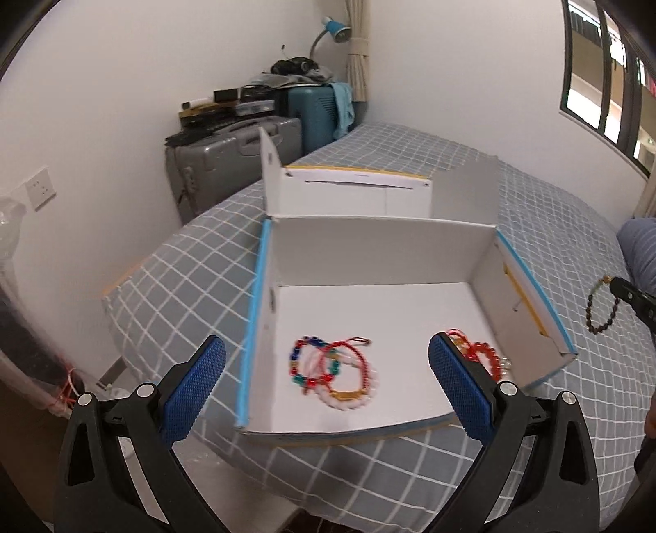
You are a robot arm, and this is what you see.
The camera is separated from pixel column 272, row 178 by 335 millimetres.
From the viewpoint of this photo, pixel column 145, row 179 is 628 millimetres away.
Pixel column 200, row 101 sits 589 millimetres from the camera.
Of pixel column 398, row 420 and pixel column 288, row 241, the one in front from the camera's view is pixel column 398, row 420.
The segment joining pixel column 430, row 473 and pixel column 288, row 241 has a length of 324 millimetres.
Straight-line distance, pixel column 244, row 308 to pixel column 398, row 420: 245 millimetres.
